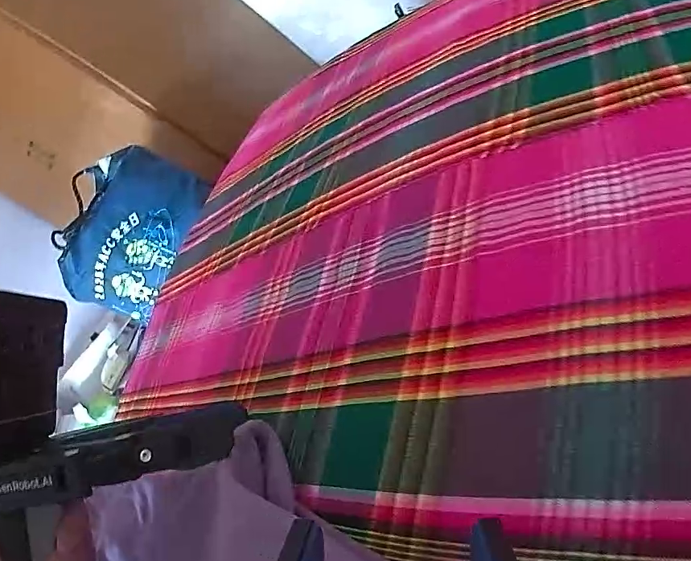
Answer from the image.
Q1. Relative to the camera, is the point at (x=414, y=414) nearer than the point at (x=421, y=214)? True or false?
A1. True.

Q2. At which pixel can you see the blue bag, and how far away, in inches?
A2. (x=129, y=241), 31.9 inches

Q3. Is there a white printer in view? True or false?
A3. False.

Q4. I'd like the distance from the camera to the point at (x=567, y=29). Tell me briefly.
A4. The point at (x=567, y=29) has a depth from the camera of 10.3 inches.

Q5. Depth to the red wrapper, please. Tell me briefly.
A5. I can't spot any red wrapper.

